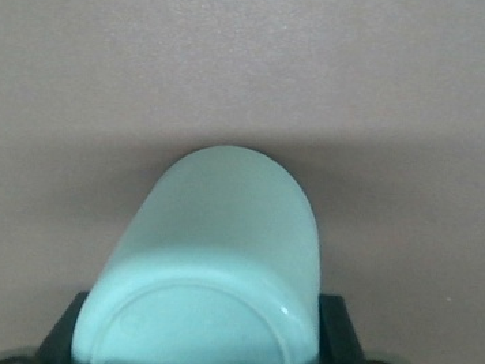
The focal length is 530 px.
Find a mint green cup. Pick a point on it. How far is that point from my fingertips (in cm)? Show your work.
Where the fingertips would meet: pixel (213, 321), depth ≈ 16.4 cm
Mint green cup: pixel (195, 337), depth ≈ 11.7 cm
Ahead = object depth - fingertip depth = 11.7 - 16.4 = -4.7 cm
Right of the fingertips ≈ -0.1 cm
Down from the fingertips ≈ -1.3 cm
Straight-line distance = √(ahead² + right² + down²) = √((-4.7)² + (-0.1)² + (-1.3)²) = 4.9 cm
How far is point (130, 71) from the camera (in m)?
0.192
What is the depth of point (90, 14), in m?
0.191
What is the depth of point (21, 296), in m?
0.201
